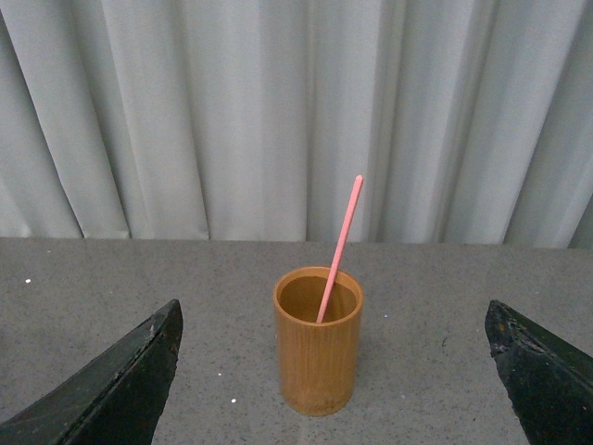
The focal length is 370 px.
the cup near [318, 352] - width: 75 mm
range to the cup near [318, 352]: 323 mm
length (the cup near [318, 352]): 148 mm
